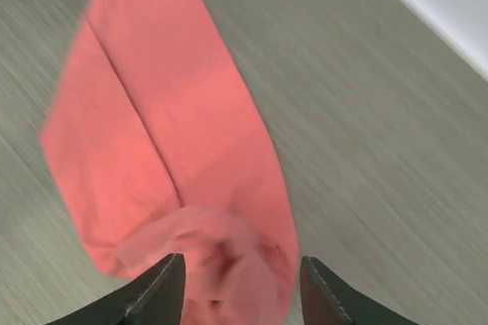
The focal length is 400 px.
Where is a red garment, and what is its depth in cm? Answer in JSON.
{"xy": [159, 151], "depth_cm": 43.7}
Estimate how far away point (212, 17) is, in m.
0.467
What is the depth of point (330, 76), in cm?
45.6
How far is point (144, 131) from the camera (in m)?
0.438
